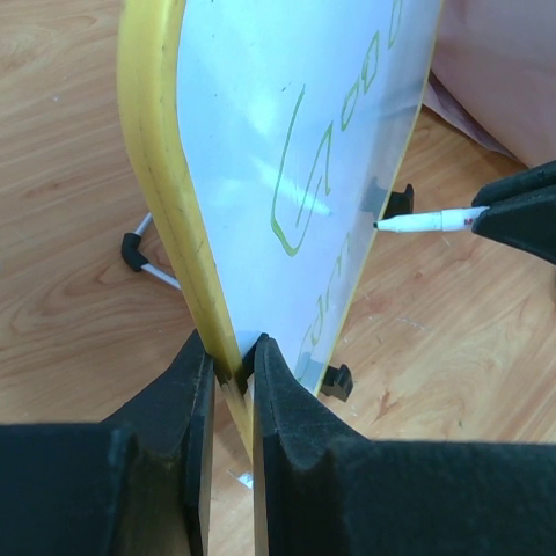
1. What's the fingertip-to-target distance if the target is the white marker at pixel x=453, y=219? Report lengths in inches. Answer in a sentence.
From the end effector fingertips to the white marker at pixel x=453, y=219 it is 5.2 inches.
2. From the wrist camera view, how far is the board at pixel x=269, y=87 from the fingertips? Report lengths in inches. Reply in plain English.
Straight-line range from the fingertips to the board at pixel x=269, y=87: 3.0 inches.
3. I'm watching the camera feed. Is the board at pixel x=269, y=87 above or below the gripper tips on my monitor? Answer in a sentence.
The board at pixel x=269, y=87 appears above the gripper tips in the camera image.
